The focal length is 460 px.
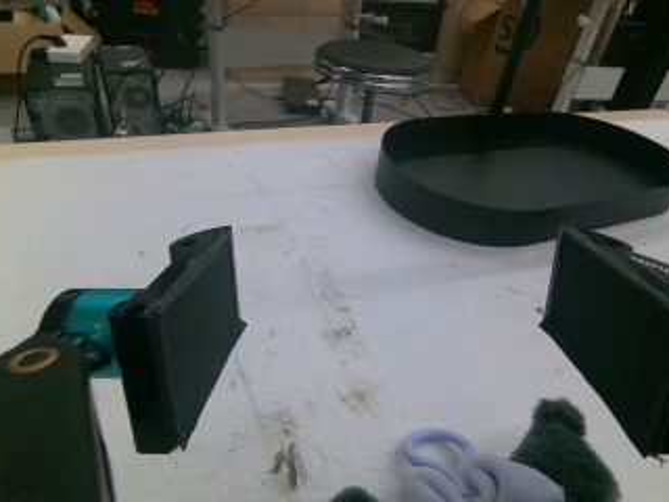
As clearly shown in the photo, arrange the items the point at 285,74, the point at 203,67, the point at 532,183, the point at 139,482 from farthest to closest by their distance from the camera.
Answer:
the point at 203,67
the point at 285,74
the point at 532,183
the point at 139,482

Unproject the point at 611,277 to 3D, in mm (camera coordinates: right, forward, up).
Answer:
(52, 82, -5)

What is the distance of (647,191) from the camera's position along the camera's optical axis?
338mm

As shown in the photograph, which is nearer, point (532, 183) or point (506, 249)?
point (506, 249)

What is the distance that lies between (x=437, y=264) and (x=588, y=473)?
16.3 cm

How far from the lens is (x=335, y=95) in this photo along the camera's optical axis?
2.209 metres

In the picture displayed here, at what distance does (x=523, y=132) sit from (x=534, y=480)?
0.409 meters

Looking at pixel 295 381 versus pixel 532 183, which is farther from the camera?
pixel 532 183

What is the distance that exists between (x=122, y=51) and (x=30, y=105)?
1.500 ft

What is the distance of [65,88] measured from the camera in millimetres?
1219

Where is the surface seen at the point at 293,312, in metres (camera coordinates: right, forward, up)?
(-0.021, 0.239, -0.032)

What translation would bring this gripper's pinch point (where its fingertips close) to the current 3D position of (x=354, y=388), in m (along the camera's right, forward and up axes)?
(-0.005, 0.092, -0.054)

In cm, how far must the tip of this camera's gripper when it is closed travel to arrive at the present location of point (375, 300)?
14.1

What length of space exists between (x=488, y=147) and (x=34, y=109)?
1.245 meters

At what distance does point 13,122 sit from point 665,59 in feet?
7.166

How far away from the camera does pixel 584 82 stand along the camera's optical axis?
2.054 metres

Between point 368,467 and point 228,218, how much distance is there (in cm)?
18.5

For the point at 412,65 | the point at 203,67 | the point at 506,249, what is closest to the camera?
the point at 506,249

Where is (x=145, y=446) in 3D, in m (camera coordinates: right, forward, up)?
(-0.031, 0.076, -0.032)

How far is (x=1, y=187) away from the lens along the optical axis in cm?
30.8

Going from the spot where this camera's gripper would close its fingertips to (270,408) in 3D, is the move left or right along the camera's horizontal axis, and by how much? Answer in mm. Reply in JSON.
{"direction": "left", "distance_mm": 41}

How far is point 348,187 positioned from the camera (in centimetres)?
35.3

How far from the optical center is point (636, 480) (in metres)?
0.180

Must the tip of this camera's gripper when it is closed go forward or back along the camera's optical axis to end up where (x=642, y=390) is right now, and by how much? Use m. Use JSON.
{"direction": "back", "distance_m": 0.039}

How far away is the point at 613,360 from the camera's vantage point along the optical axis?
81mm

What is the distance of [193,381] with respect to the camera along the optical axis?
0.271 ft

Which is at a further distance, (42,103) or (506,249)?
(42,103)
